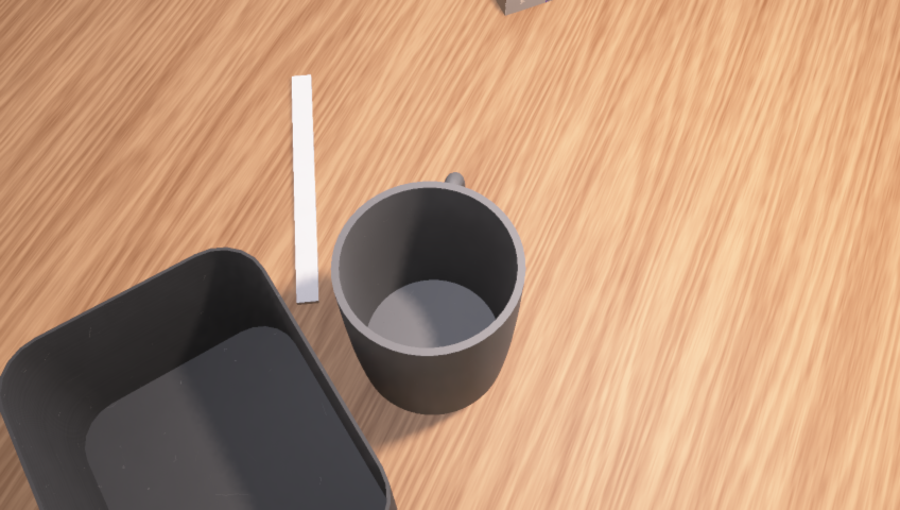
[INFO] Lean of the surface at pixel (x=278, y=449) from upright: 90 degrees
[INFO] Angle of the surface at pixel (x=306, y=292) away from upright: 90 degrees
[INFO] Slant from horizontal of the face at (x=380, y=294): 85 degrees
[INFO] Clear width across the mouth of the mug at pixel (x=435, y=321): 3.5 inches
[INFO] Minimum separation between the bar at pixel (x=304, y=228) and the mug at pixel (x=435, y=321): 1.3 inches
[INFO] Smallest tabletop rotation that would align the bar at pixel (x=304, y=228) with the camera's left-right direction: 84 degrees
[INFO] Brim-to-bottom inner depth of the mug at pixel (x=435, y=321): 4.1 inches
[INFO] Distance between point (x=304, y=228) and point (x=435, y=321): 4.3 inches
